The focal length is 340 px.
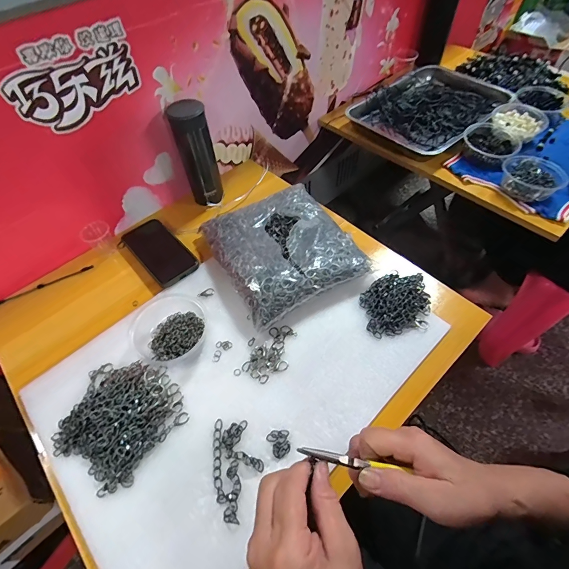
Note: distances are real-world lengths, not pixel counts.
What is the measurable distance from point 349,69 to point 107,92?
594mm

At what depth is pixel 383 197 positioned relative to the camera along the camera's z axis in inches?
52.92

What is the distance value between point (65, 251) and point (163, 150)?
0.917 ft

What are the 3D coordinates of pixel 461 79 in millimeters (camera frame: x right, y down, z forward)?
(455, -526, 864)

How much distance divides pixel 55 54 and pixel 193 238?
0.335 meters

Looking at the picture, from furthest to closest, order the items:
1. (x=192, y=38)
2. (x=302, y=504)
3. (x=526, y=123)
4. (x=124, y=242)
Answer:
(x=526, y=123)
(x=124, y=242)
(x=192, y=38)
(x=302, y=504)

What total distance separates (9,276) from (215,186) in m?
0.416

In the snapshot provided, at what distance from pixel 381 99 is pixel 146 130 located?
577mm

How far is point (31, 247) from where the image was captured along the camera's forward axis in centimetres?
62.6

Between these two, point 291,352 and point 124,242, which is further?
point 124,242

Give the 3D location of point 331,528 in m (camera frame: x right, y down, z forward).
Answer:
(0.035, 0.179, 0.247)

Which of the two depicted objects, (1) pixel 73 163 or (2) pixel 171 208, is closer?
(1) pixel 73 163

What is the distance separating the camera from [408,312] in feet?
1.726

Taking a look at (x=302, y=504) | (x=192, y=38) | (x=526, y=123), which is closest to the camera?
(x=302, y=504)

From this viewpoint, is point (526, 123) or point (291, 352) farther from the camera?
point (526, 123)

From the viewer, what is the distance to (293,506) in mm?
246

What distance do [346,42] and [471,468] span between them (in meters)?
0.885

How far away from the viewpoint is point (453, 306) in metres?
0.554

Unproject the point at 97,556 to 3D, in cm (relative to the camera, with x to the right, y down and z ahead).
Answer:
(-21.1, 30.6, 37.9)

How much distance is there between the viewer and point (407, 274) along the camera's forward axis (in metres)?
0.596

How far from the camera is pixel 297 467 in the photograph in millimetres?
276

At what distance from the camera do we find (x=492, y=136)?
2.389ft

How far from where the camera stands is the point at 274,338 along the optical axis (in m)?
0.526
